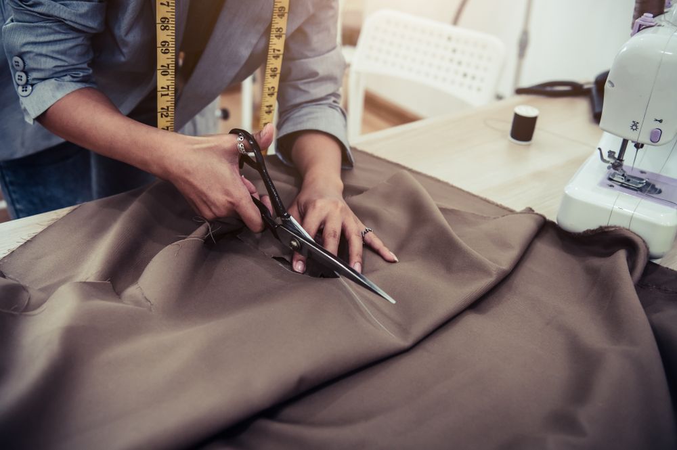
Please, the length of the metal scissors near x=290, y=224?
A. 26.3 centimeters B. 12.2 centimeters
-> A
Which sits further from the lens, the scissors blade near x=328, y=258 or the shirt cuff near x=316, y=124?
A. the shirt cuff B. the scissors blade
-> A
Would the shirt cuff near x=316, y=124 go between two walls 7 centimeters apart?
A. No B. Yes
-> A
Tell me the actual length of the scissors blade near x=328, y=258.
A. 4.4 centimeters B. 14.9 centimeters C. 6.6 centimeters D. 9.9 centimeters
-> B
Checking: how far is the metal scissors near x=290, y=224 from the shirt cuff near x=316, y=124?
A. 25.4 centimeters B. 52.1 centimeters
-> A
